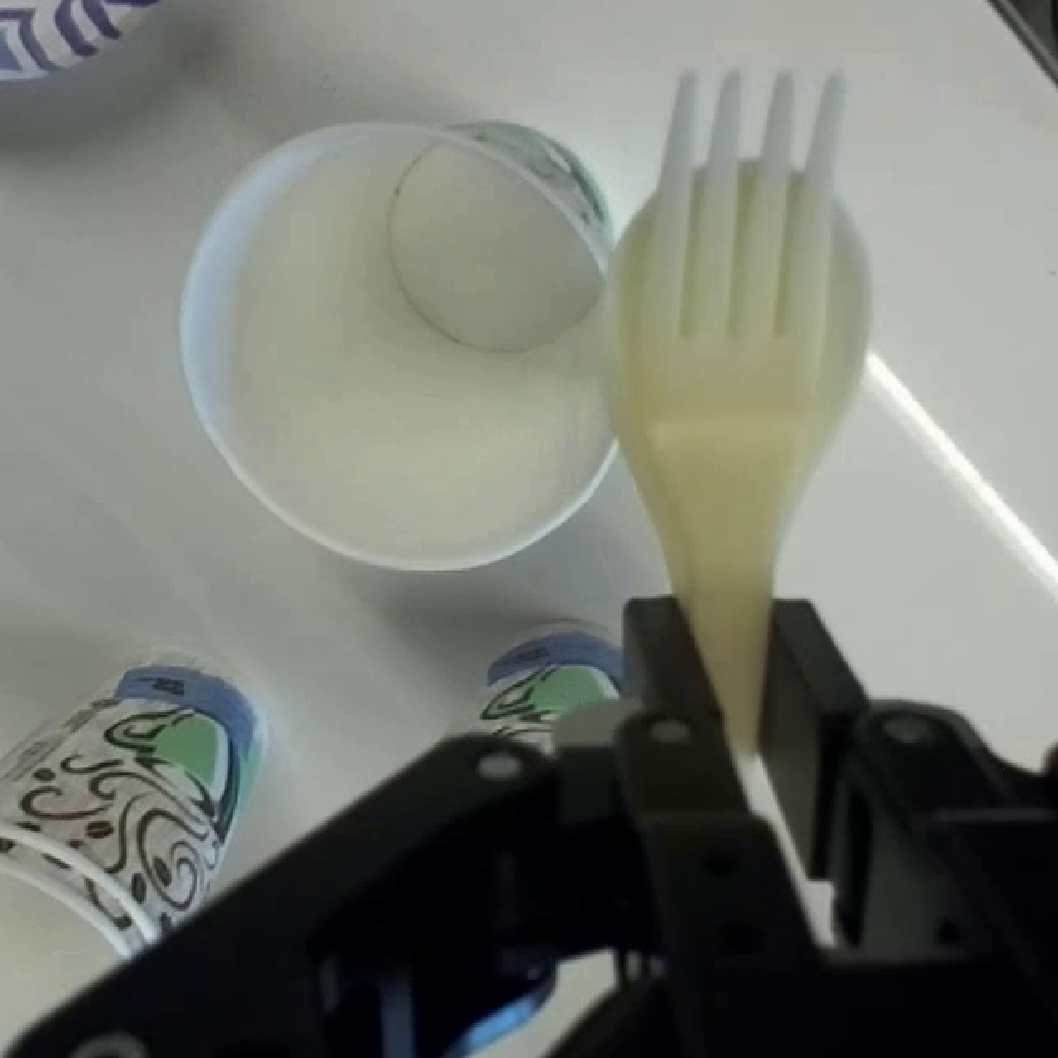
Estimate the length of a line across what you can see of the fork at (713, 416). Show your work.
Real span ~ 3.5 cm
Edge pixels: (611, 416), (845, 416)
Span in the image = 845 - 611 = 234 px
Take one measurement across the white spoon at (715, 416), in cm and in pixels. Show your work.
Real span ~ 3.5 cm
Edge pixels: (611, 416), (845, 416)
Span in the image = 845 - 611 = 234 px
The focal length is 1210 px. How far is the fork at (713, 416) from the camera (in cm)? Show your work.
Distance = focal length * real span / span in the image = 1210 * 3.5 / 234 = 18.1 cm
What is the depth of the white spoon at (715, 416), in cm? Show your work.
Distance = focal length * real span / span in the image = 1210 * 3.5 / 234 = 18.1 cm
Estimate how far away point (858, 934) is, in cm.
12.8
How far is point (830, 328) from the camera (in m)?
0.185
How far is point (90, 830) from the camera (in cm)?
31.5
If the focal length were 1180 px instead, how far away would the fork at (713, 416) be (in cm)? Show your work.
Distance = focal length * real span / span in the image = 1180 * 3.5 / 234 = 17.6 cm
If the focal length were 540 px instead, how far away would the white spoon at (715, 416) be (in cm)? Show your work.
Distance = focal length * real span / span in the image = 540 * 3.5 / 234 = 8.1 cm
